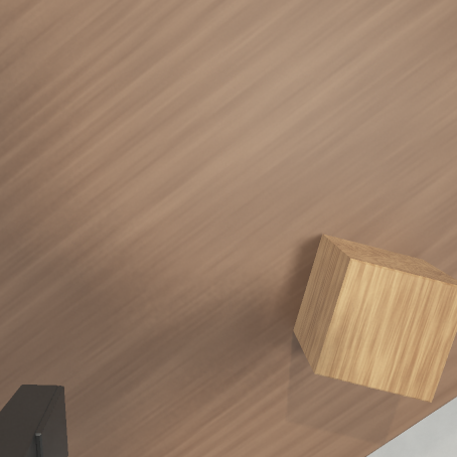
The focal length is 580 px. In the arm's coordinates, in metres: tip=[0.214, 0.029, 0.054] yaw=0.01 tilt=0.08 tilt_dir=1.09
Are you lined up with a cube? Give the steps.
Cube: at (378, 318)
Spot straight below the gripper: (224, 264)
Offset right in the image ≈ 0.047 m
Offset up in the image ≈ -0.007 m
Image right, in the arm's axes = (cos(yaw), sin(yaw)) = (cos(0.01), sin(0.01)) = (1.000, 0.010)
Image up, in the arm's axes = (-sin(yaw), cos(yaw)) = (-0.010, 1.000)
Move = offset right * image right + offset up * image up = 0.047 * (1.000, 0.010) + (-0.007) * (-0.010, 1.000) = (0.047, -0.007) m
New position = tip + move = (0.214, 0.029) + (0.047, -0.007) = (0.261, 0.022) m
Distance to move = sqrt(0.047^2 + (-0.007)^2) = 0.048 m
Lined up (within 0.02 m)? 0.048 >= 0.02, so no
